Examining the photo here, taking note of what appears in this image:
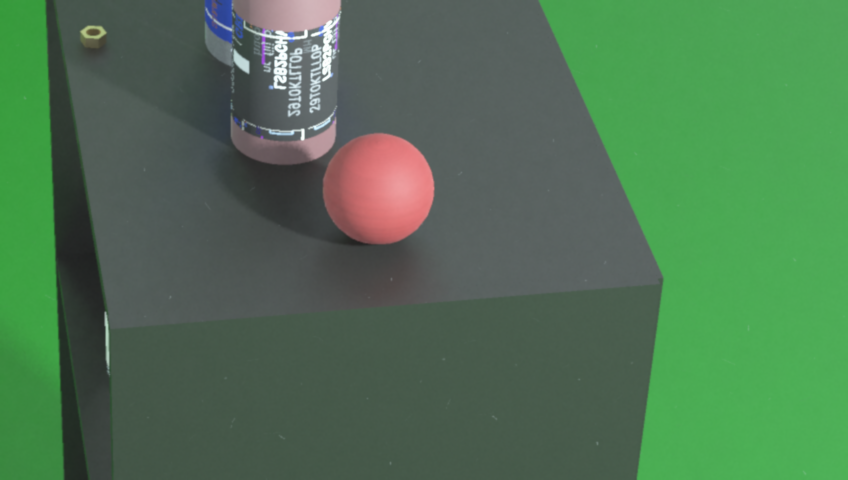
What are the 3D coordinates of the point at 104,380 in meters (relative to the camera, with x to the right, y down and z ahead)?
(-0.198, 0.087, 1.623)

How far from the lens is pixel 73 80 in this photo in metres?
1.458

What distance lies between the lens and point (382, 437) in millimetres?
1357

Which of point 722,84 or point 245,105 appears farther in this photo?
point 722,84

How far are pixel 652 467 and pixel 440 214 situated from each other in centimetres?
100.1

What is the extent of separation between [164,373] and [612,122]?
1522 mm

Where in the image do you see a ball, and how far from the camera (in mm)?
(378,188), 1311 mm

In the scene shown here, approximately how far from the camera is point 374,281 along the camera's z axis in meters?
1.323

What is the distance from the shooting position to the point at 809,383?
2.439 meters

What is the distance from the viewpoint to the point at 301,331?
4.281 ft

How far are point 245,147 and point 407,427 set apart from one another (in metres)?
0.178

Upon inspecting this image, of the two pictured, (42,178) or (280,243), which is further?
(42,178)

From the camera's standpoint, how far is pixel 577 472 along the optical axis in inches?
55.12

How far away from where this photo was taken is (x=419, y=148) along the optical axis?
55.97 inches

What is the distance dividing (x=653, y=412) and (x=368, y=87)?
0.986m

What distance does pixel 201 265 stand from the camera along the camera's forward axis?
132.6cm

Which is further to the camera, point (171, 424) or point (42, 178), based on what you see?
point (42, 178)

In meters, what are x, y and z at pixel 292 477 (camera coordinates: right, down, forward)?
(-0.068, 0.124, 1.361)
